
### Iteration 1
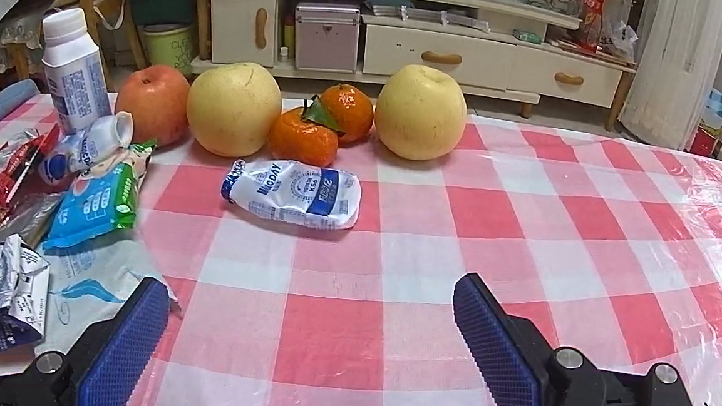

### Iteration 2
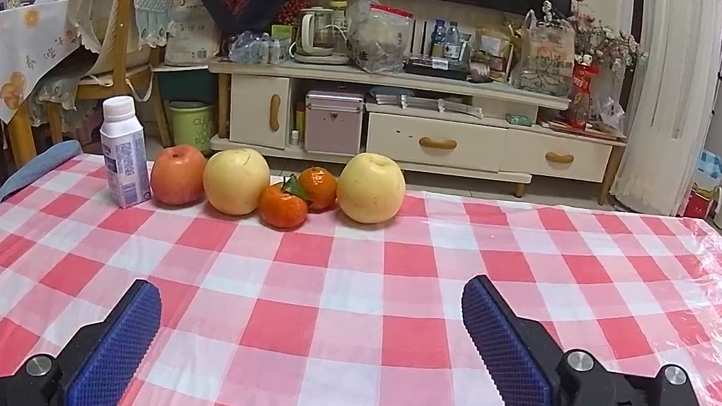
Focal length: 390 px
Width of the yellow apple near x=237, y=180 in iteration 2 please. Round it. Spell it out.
Eight centimetres.
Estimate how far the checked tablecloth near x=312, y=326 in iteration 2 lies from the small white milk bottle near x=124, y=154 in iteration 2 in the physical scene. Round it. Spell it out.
Thirty centimetres.
